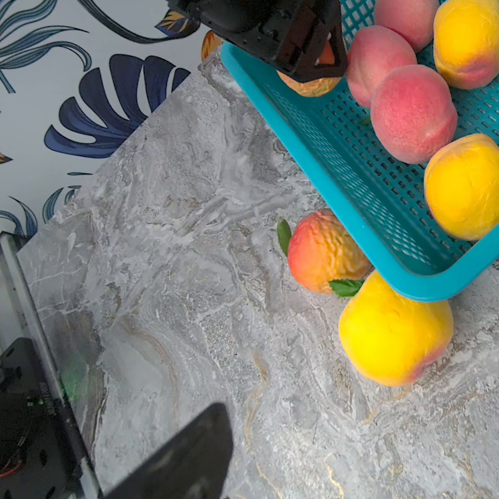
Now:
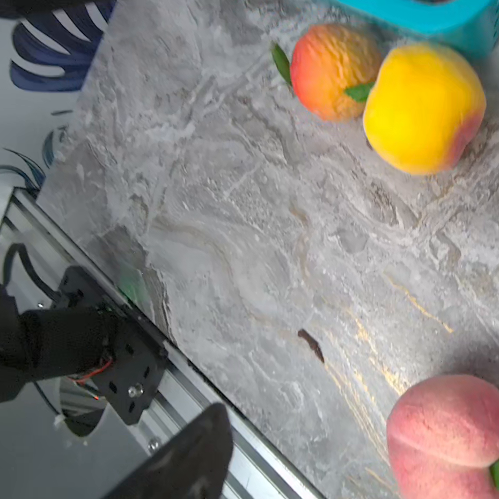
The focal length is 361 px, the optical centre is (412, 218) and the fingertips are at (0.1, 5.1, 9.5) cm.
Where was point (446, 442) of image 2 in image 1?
out of view
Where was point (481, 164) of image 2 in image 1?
[440, 379]
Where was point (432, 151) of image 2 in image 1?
[394, 373]
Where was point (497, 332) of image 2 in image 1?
out of view
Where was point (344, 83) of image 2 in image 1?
[333, 272]
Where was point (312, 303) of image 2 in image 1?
[245, 470]
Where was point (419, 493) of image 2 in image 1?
out of view
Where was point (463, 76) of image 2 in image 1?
[434, 315]
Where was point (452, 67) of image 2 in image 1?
[426, 307]
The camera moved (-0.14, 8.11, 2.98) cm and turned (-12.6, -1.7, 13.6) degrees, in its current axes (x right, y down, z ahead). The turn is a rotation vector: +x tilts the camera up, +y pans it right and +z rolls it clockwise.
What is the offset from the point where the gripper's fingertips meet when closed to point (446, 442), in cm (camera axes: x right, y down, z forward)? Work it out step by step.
Same point in image 1: out of view, so can't triangulate
Depth by eye ≈ 18.2 cm
Right of the camera ≈ 1.7 cm
Down from the camera ≈ 10.6 cm
Offset = (right, down, depth) - fingertips = (1.7, 10.6, 18.2) - (0.1, 5.1, 9.5) = (1.6, 5.5, 8.7) cm
Between the fingers? no
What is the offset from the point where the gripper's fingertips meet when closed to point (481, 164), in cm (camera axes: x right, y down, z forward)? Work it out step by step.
Same point in image 1: (440, 379)
Lens distortion: small, but non-square pixels can throw off triangulation
Depth by eye ≈ 26.5 cm
Right of the camera ≈ 5.1 cm
Down from the camera ≈ -3.7 cm
Offset = (right, down, depth) - fingertips = (5.1, -3.7, 26.5) - (0.1, 5.1, 9.5) = (5.0, -8.8, 17.0) cm
Between the fingers? no
